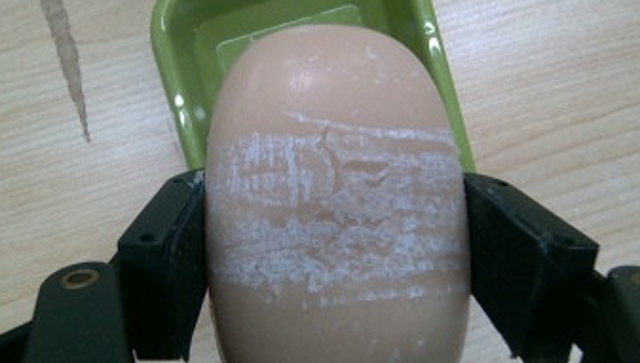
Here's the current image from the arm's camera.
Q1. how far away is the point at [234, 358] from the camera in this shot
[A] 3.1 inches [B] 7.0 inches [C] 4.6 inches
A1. A

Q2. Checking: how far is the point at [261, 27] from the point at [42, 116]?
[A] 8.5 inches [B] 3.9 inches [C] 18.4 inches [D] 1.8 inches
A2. B

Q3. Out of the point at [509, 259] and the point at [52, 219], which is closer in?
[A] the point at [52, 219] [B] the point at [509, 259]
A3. B

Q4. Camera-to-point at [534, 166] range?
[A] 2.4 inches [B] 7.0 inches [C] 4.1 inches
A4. B

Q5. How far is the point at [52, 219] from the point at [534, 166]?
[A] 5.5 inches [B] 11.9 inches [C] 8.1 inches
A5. C

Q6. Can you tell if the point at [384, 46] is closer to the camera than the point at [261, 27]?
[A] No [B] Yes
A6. B

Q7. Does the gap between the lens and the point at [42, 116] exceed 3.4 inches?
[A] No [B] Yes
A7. B

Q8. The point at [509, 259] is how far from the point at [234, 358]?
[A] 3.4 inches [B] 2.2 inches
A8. B

